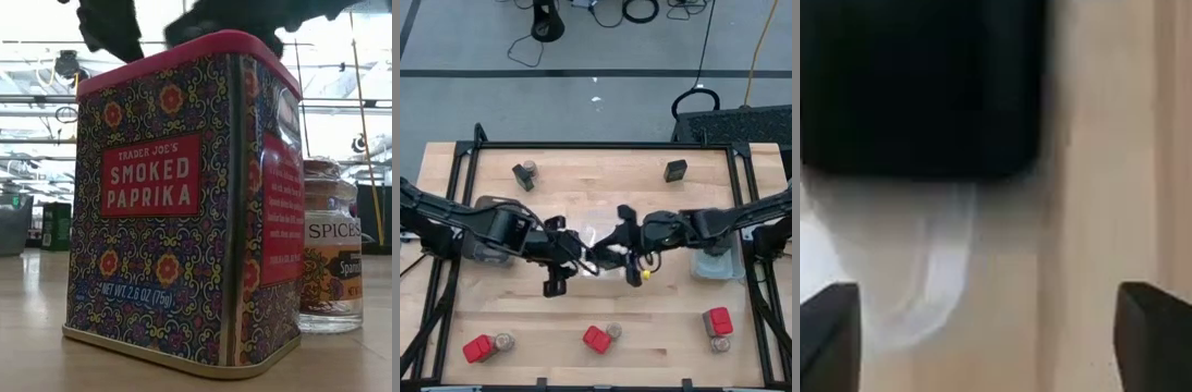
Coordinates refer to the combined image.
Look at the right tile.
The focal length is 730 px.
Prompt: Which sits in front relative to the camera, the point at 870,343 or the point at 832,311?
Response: the point at 832,311

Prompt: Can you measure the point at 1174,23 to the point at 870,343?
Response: about 0.188 m

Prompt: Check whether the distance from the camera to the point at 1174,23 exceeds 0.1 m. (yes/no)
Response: yes

